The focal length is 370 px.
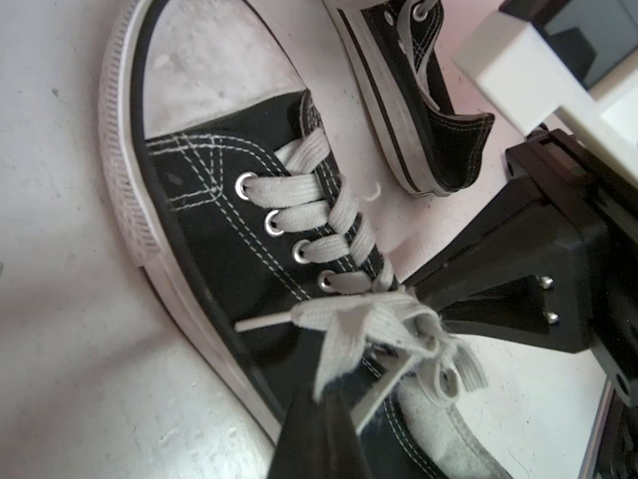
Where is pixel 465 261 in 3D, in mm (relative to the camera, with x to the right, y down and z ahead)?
(66, 8, 169)

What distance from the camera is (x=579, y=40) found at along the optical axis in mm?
109

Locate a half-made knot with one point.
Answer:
[364,331]

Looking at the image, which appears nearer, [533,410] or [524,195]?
[524,195]

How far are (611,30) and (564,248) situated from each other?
7.4 centimetres

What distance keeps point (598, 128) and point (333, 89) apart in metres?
0.135

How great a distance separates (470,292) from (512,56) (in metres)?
0.096

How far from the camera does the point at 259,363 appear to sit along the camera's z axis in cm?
13.1

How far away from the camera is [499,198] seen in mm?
174

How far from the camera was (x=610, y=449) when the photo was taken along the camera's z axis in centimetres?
34.6

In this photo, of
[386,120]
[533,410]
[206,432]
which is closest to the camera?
[206,432]

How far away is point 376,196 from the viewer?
21.8 cm

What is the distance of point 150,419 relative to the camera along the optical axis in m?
0.129

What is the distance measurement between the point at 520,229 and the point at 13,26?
20.0 centimetres

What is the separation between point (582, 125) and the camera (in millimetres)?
122

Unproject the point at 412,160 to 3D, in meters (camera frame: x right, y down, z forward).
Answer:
(0.055, -0.044, 0.216)

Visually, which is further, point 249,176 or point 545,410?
point 545,410

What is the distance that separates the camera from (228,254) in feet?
0.417
